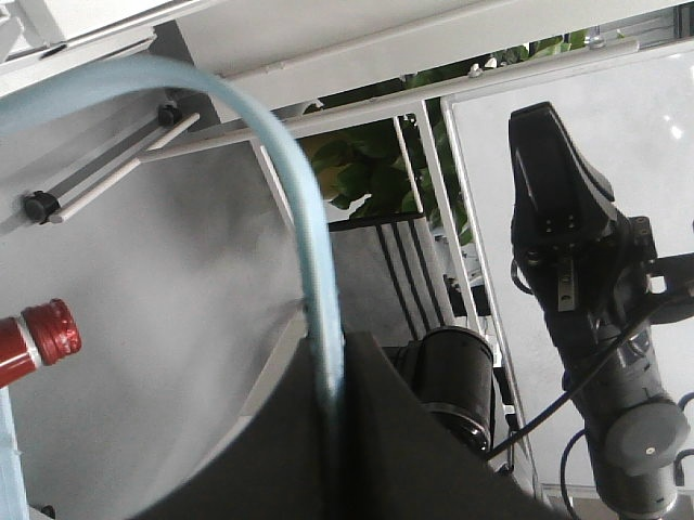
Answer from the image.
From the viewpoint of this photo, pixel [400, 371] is 42.6 centimeters away.
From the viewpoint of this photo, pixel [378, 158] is 168.6 centimeters away.
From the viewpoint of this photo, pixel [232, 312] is 170.5 centimeters away.
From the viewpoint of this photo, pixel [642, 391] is 35.6 centimeters away.
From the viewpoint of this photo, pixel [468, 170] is 107.9 centimeters away.
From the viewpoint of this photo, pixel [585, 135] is 97.5 centimeters away.
